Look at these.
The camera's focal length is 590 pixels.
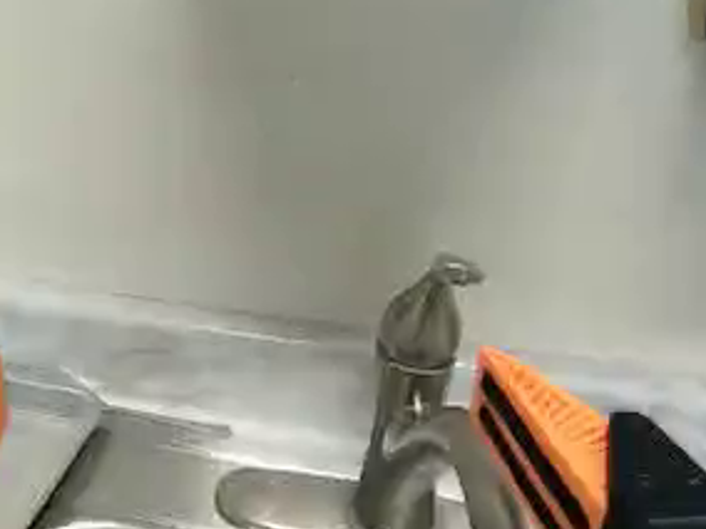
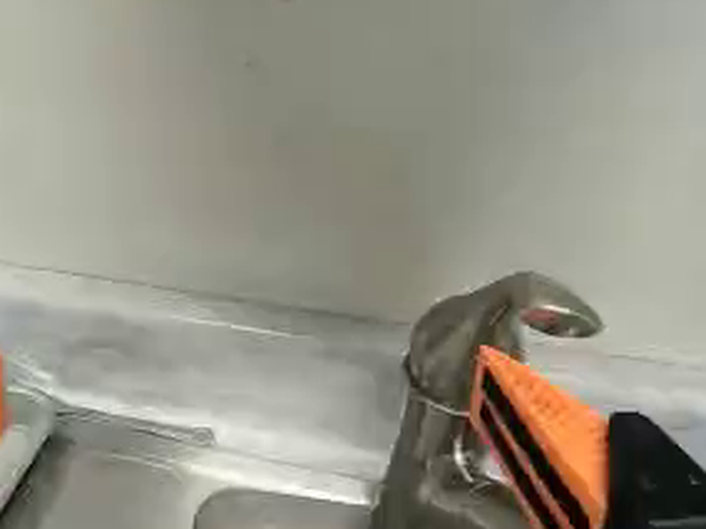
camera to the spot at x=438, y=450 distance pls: 11.2 inches.
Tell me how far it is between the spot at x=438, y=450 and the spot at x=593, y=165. 6.7 inches.
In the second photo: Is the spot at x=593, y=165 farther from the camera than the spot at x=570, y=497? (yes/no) Yes.
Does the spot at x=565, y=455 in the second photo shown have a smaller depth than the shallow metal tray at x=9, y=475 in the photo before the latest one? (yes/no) Yes.
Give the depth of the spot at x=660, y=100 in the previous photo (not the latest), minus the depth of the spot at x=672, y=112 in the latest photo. 3.5 inches.
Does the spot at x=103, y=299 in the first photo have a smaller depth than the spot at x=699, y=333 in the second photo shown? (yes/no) No.
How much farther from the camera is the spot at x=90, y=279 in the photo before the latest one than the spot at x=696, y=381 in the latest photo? 4.2 inches.
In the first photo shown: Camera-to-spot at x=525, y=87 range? 16.1 inches.
